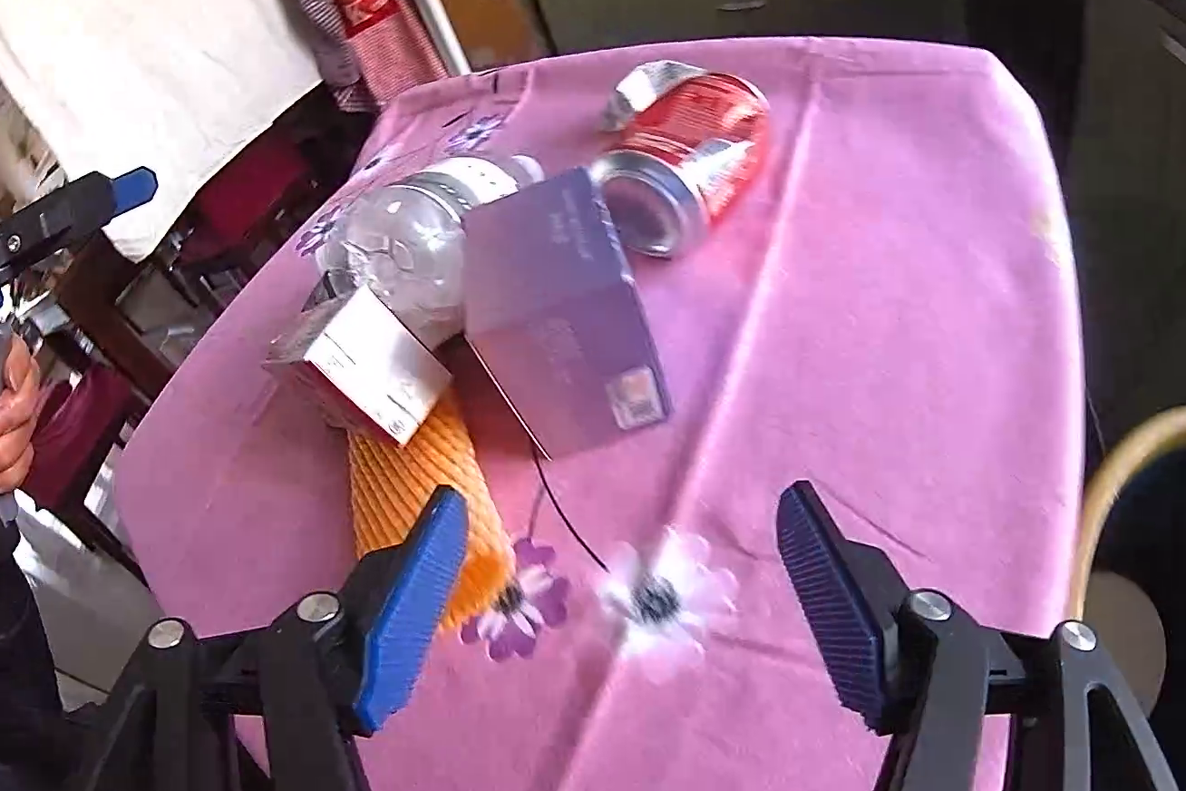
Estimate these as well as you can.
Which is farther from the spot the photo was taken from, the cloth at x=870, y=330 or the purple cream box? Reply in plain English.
Given the cloth at x=870, y=330 and the purple cream box, the farther one from the lens is the cloth.
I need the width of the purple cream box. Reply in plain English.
For the purple cream box, the width is 5.4 cm.
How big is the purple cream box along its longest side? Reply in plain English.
At its longest, the purple cream box measures roughly 10.3 cm.
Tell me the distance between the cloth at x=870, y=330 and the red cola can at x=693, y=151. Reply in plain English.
The actual distance between the cloth at x=870, y=330 and the red cola can at x=693, y=151 is close to 11.5 cm.
